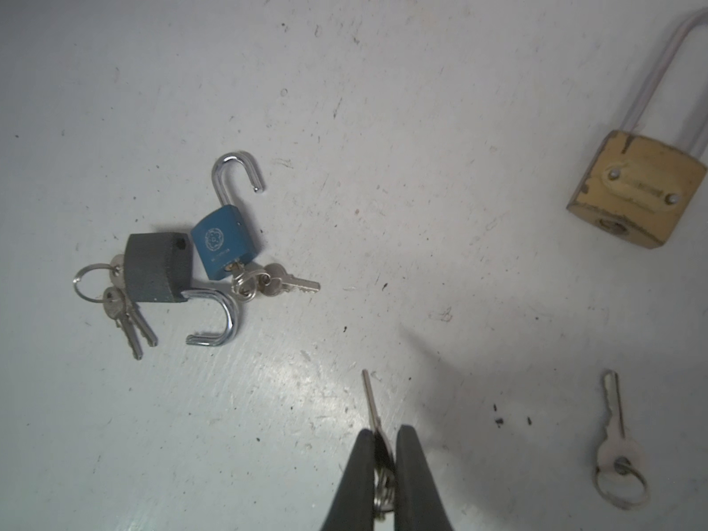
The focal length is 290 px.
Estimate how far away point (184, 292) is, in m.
0.14
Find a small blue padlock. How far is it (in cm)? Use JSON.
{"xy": [222, 238], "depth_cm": 13.4}
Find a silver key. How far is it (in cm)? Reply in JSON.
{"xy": [116, 275], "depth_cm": 15.9}
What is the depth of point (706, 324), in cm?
9.4
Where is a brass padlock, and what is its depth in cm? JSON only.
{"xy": [641, 181], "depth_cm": 9.2}
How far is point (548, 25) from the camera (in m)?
0.11
